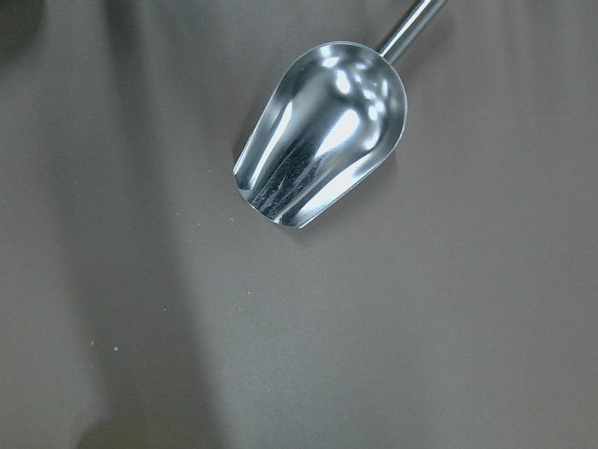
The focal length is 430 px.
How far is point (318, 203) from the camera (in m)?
0.342
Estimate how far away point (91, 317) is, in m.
0.350
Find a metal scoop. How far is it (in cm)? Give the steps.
Pixel: (331, 123)
Endpoints: (289, 70), (400, 135)
Apparent size = sqrt((400 - 289)^2 + (135 - 70)^2) = 129 px
Real size: about 9.5 cm
Depth = focal length * real size / apparent size = 430 * 9.5 / 129 = 31.7 cm
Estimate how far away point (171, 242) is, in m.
0.350
